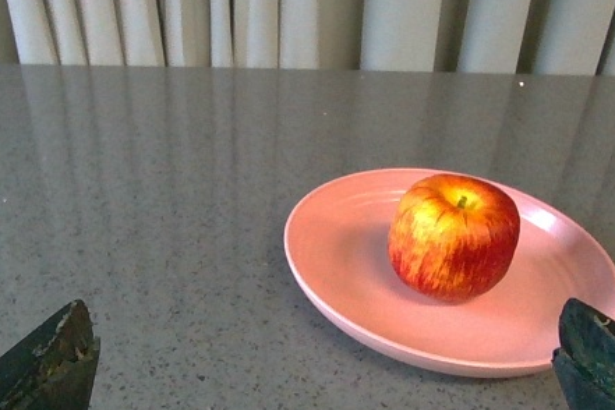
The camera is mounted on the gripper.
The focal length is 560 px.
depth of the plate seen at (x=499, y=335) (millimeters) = 305
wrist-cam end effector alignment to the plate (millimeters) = right by 120; down by 152
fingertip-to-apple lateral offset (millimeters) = right by 90
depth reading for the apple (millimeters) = 292
